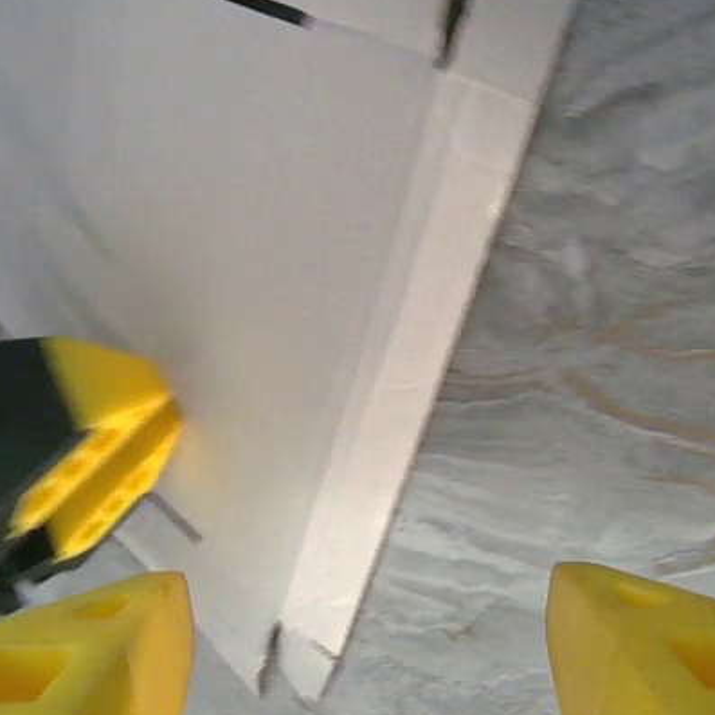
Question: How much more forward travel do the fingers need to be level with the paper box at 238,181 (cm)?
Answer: 17.1

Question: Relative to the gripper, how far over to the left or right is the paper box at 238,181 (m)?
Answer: 0.043 left

